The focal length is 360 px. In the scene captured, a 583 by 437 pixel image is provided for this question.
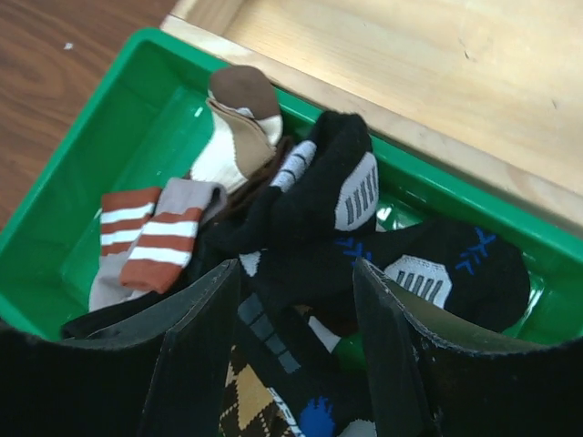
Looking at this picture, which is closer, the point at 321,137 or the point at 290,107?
the point at 321,137

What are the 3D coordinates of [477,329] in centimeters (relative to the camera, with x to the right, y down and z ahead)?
(4.0, 2.3, 7.9)

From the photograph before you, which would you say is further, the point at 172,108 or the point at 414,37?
the point at 172,108

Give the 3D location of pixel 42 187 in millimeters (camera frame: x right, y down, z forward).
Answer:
(-199, -29, 275)

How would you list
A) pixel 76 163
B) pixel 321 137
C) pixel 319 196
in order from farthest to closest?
pixel 76 163, pixel 321 137, pixel 319 196

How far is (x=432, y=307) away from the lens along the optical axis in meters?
0.09

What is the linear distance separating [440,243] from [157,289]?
18.1 cm

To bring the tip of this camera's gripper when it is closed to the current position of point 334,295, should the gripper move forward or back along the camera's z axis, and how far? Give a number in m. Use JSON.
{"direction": "forward", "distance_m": 0.053}

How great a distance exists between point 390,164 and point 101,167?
9.56 inches

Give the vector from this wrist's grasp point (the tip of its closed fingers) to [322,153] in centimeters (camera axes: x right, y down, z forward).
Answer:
(1.5, -5.7, 5.1)

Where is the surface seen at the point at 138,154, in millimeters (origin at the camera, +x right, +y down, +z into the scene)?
(-147, -64, 327)

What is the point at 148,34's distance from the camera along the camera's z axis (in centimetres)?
28.0

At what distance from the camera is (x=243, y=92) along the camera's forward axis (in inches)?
9.60

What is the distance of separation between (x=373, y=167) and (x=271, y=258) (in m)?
0.08

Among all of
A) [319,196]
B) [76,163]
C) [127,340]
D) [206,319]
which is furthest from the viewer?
[76,163]

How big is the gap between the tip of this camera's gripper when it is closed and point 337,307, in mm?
76

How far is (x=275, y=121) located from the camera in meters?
0.24

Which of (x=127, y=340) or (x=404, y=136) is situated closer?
(x=127, y=340)

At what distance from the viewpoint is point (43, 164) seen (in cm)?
36.0

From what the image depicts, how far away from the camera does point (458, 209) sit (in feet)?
0.72

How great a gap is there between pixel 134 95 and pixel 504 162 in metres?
0.28

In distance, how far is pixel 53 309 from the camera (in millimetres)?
284

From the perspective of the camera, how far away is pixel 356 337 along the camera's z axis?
252mm

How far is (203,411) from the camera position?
0.313 feet

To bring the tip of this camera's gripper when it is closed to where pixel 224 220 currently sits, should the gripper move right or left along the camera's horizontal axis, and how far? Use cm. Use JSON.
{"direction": "left", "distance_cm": 4.2}

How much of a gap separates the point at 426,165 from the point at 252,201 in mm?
106

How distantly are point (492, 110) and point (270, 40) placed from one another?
196mm
